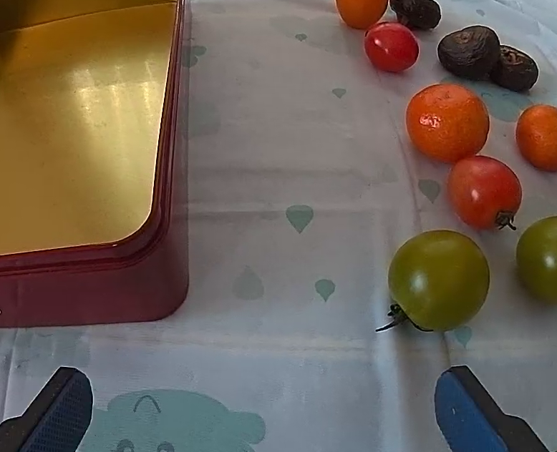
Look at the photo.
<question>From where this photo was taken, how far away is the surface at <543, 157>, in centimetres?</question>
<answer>approx. 19.9 cm</answer>
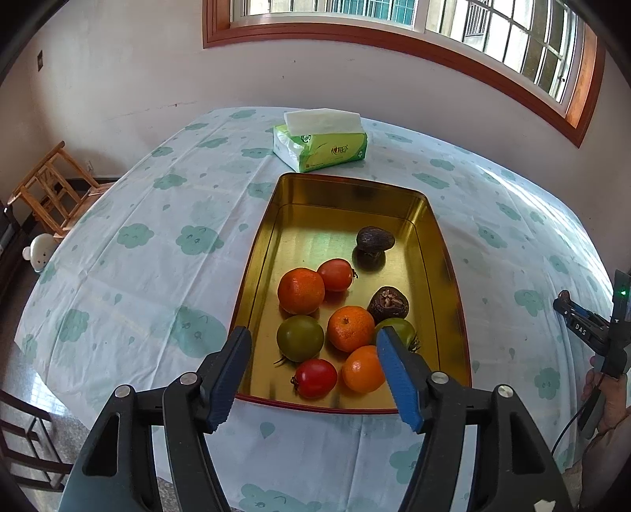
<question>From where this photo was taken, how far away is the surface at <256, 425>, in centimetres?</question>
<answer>approx. 15.4 cm</answer>
